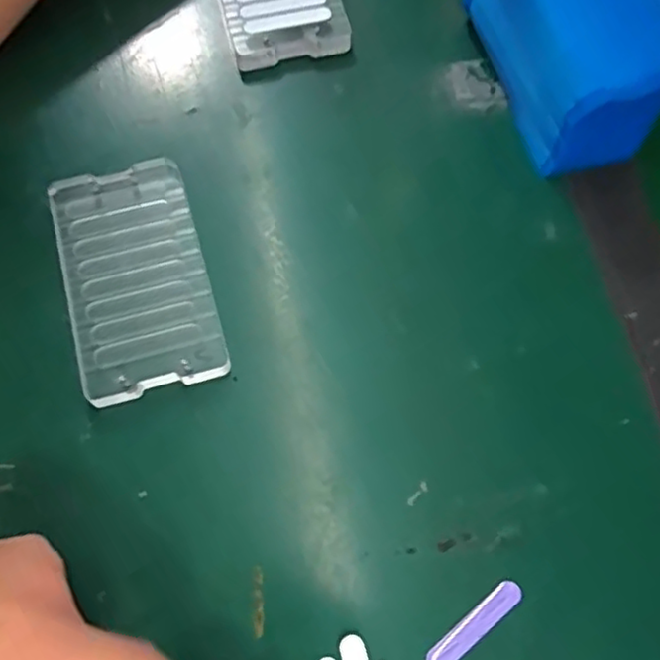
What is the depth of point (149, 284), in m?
0.332
